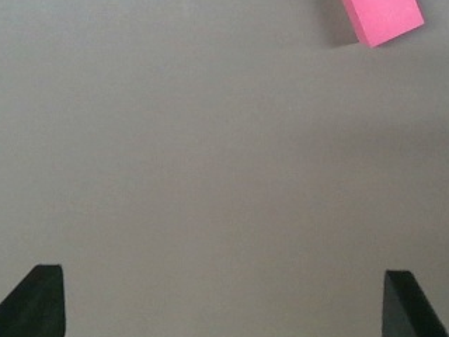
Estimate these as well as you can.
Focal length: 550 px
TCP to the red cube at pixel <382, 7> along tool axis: 15 inches
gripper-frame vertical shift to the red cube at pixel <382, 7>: up 5 inches
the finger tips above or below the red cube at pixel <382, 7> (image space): below
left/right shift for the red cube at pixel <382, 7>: right 5 inches
